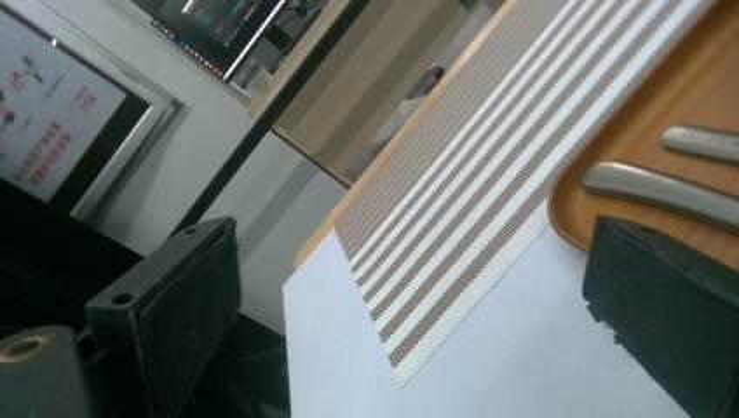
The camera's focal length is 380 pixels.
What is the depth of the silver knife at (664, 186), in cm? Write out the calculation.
Physical span ≈ 1.4 cm
Endpoints: (659, 206), (668, 174)
Span in the image = √((668 − 659)² + (206 − 174)²) = 33 px
Distance from the camera = focal length × physical span / span in the image = 380 × 1.4 / 33 = 16.1 cm
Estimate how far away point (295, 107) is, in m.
1.354
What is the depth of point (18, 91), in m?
1.068
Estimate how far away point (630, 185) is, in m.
0.168
